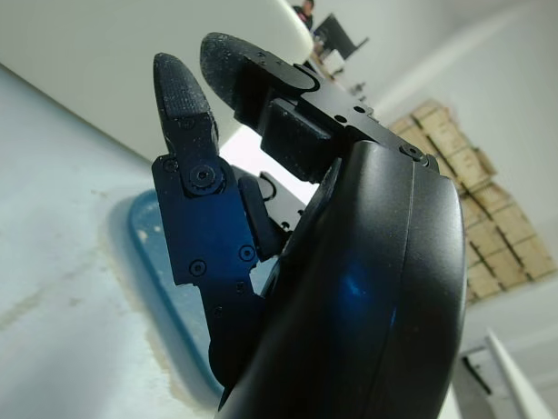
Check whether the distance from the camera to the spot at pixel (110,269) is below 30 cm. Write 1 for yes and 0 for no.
1
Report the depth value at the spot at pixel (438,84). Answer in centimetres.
336.7 cm
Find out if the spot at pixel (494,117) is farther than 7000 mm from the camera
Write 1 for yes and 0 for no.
0
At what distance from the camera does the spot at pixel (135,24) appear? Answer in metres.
0.163 m
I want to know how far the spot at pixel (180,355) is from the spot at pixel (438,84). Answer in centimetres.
411.4 cm
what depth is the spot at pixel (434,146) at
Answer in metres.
3.273 m
